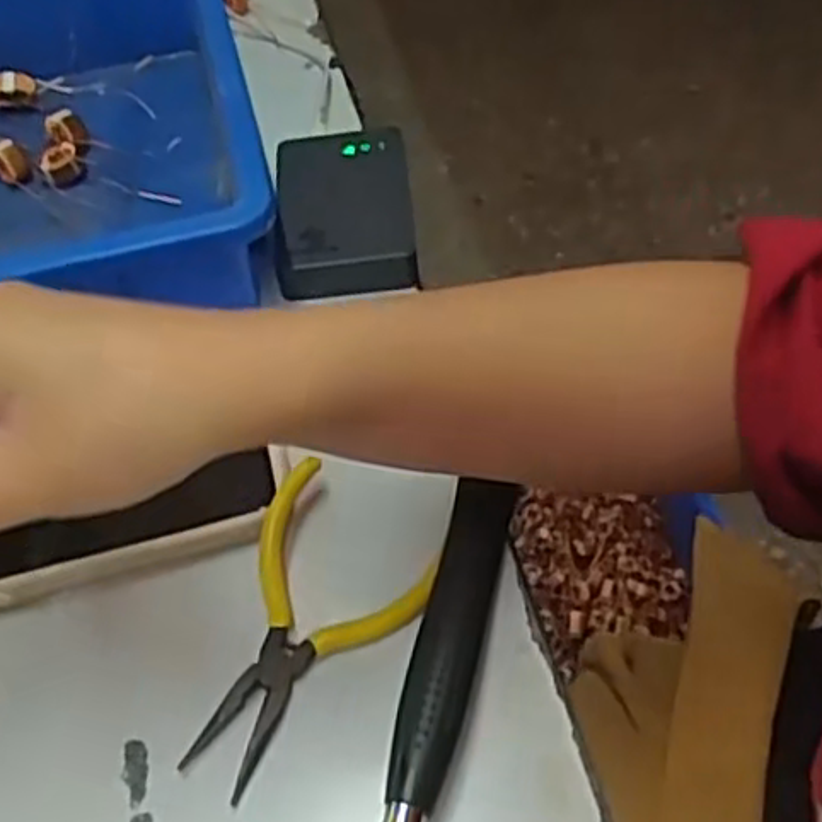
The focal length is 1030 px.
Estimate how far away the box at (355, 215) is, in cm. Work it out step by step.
Endpoints: (347, 133), (347, 296)
Real span ≈ 8.4 cm
Span in the image = 296 − 133 = 163 px
Distance from the camera = focal length × real span / span in the image = 1030 × 8.4 / 163 = 53.1 cm
